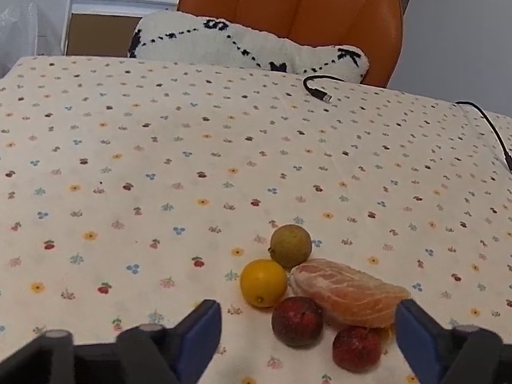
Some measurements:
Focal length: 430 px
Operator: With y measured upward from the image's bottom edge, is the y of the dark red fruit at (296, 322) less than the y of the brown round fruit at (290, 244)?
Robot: yes
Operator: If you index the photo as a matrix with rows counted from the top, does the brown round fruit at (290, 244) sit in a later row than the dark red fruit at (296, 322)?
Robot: no
